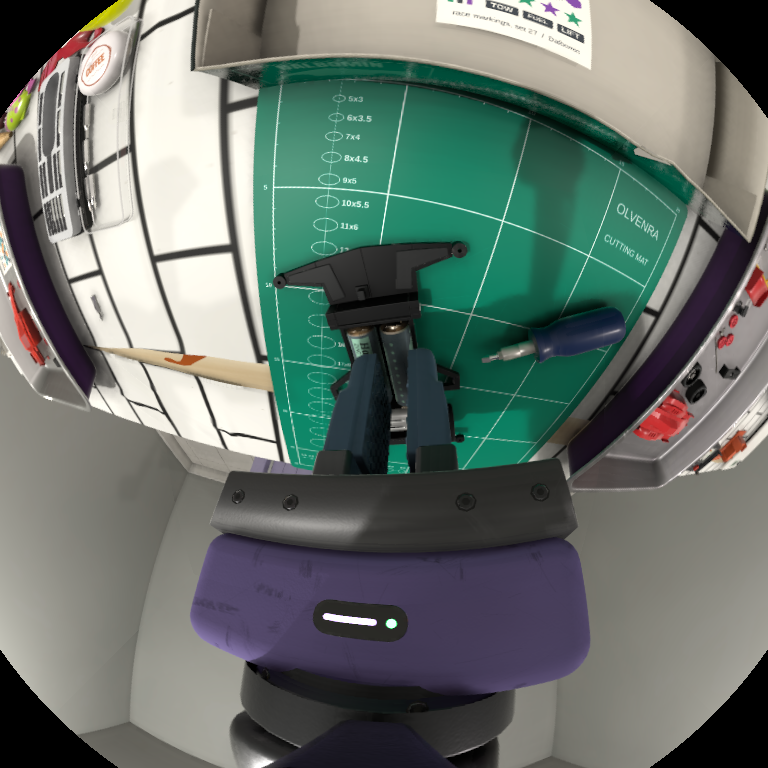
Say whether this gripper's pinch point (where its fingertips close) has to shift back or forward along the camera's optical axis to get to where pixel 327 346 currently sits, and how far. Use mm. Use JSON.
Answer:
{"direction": "forward", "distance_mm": 24}

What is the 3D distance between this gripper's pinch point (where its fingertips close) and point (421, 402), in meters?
0.040

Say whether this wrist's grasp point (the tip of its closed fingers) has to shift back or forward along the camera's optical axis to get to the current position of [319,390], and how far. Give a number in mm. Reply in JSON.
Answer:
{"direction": "forward", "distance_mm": 49}

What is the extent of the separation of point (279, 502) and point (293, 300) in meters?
0.103

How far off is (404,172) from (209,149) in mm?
91

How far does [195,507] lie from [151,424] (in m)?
2.252

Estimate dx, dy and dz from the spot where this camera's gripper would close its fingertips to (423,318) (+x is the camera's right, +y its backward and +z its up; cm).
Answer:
(1.3, -0.7, 3.3)

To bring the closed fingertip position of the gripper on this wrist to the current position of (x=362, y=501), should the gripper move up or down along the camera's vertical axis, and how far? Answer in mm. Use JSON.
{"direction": "down", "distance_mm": 28}

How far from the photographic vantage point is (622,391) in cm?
15.8

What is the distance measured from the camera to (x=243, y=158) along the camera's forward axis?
84 mm

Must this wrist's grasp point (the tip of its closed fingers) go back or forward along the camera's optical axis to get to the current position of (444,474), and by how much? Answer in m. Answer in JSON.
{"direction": "back", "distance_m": 0.067}

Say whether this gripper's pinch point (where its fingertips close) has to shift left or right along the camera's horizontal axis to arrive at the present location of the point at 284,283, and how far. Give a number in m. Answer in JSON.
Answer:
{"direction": "left", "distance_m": 0.055}

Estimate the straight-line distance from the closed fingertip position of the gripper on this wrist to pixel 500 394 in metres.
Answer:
0.081

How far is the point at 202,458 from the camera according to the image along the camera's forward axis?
1970mm

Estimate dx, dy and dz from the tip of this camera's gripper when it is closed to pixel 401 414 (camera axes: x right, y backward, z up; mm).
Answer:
(3, -31, -18)

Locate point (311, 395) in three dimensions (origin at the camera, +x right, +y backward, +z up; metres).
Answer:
(-0.049, -0.184, -0.008)

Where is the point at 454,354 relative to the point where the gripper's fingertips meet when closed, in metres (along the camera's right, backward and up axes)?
(0.032, -0.022, 0.016)

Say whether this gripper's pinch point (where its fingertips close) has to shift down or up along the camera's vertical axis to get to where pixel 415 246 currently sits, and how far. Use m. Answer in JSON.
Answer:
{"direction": "up", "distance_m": 0.058}

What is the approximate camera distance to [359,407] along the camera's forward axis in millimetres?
97

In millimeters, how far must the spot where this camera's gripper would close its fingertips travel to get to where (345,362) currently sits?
45
